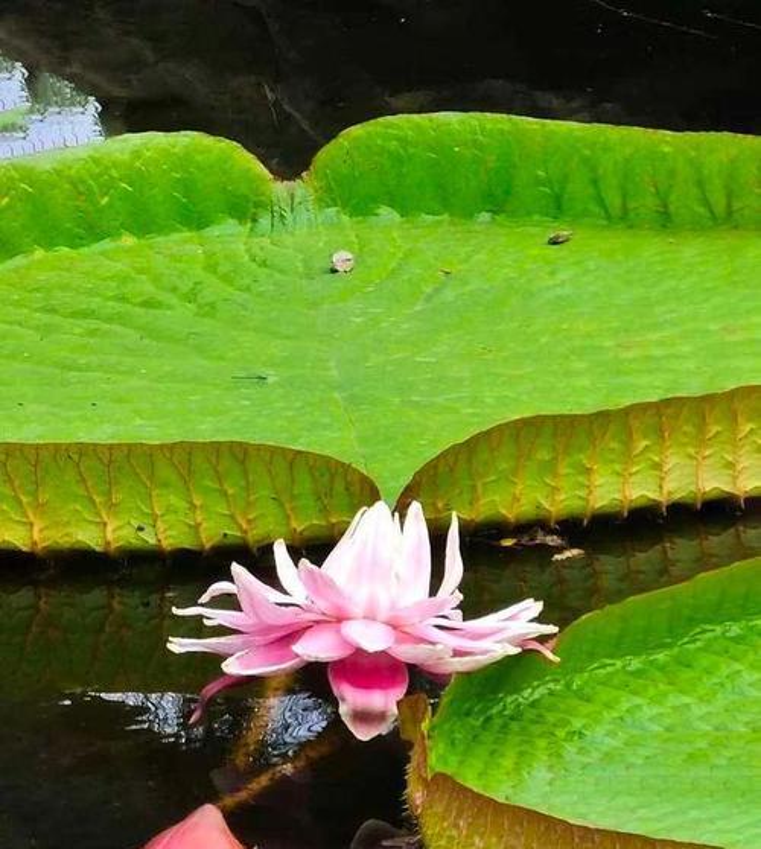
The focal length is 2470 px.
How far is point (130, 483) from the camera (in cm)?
208.8
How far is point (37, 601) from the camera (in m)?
2.122
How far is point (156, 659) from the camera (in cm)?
201.3
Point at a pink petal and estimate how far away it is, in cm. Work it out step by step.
Pixel: (373, 562)
Edges: (367, 616), (381, 501)
Span in pixels = √((381 - 367)² + (616 - 501)²) = 116 px
Real span ≈ 8.0 cm
Depth = focal length · real span / span in pixels = 2470 · 8.0 / 116 = 170.3 cm
